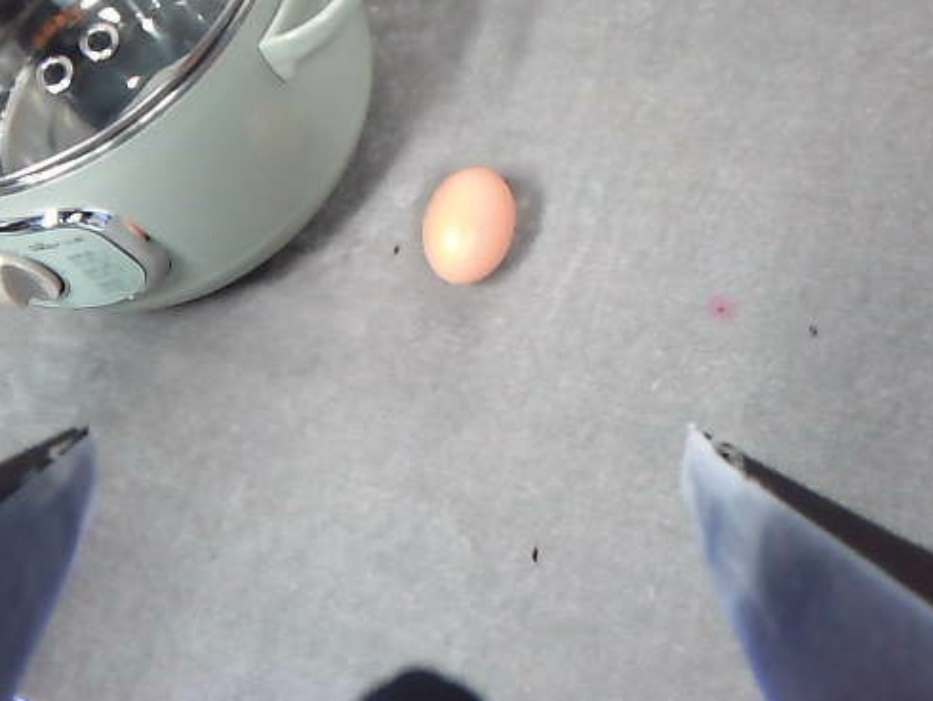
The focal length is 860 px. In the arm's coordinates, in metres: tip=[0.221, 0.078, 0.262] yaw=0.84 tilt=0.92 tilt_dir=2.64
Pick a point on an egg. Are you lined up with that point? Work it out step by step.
Egg: at (469, 225)
Going straight down, the gripper lands at: (589, 670)
Offset right in the image ≈ -0.033 m
Offset up in the image ≈ 0.180 m
Image right, in the arm's axes = (cos(yaw), sin(yaw)) = (cos(0.84), sin(0.84)) = (0.667, 0.745)
Image up, in the arm's axes = (-sin(yaw), cos(yaw)) = (-0.745, 0.667)
Move = offset right × image right + offset up × image up = -0.033 × (0.667, 0.745) + 0.180 × (-0.745, 0.667) = (-0.156, 0.095) m
New position = tip + move = (0.221, 0.078) + (-0.156, 0.095) = (0.065, 0.173) m
Distance to move = √((-0.156)² + 0.095²) = 0.183 m
Lined up (within 0.02 m)? 0.183 ≥ 0.02, so no
